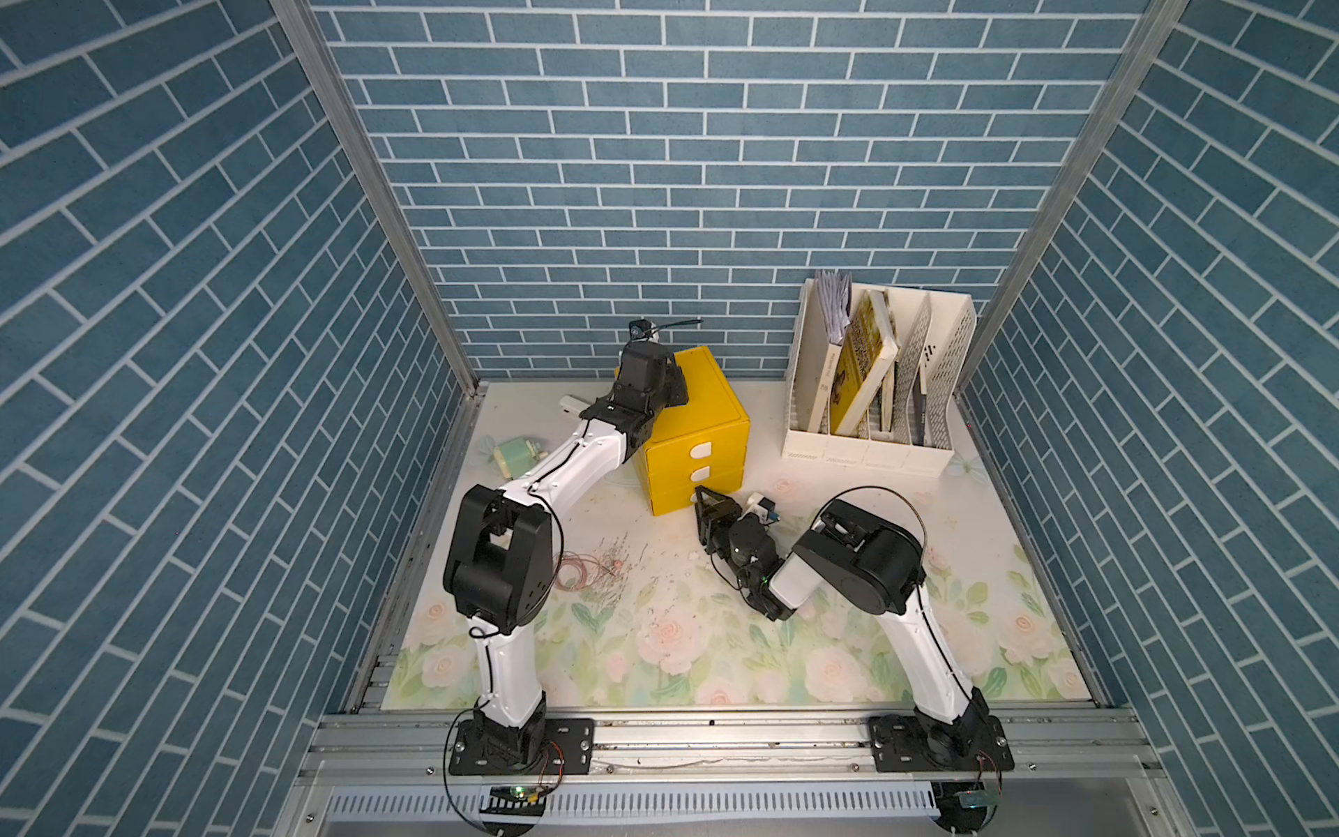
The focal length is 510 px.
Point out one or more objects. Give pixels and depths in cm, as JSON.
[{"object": "yellow cover book", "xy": [867, 349], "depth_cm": 97.9}, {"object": "aluminium base rail", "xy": [358, 773], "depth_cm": 73.4}]
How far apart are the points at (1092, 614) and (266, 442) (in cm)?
128.2
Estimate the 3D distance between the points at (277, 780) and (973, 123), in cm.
141.3
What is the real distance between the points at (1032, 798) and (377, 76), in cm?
142.0
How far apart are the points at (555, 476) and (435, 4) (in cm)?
69.3
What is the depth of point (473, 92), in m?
0.801
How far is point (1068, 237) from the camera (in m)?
0.920
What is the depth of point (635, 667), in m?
0.833
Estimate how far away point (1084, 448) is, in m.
0.879
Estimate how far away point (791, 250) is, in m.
1.013
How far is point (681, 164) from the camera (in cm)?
88.2
